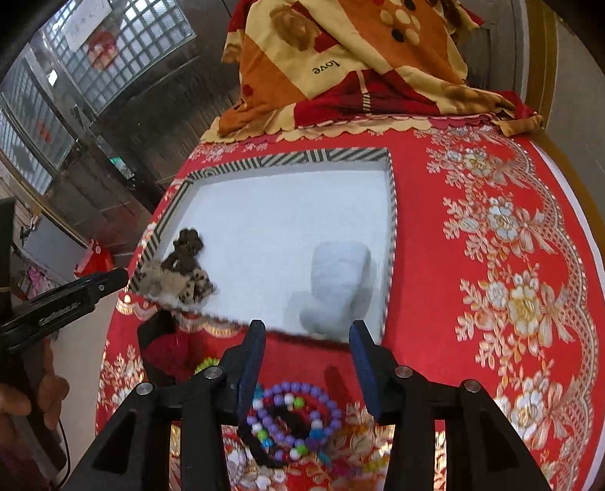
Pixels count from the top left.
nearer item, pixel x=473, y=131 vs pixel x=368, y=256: pixel x=368, y=256
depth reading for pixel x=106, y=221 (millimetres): 1339
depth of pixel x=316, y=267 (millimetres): 204
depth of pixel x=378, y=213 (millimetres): 254
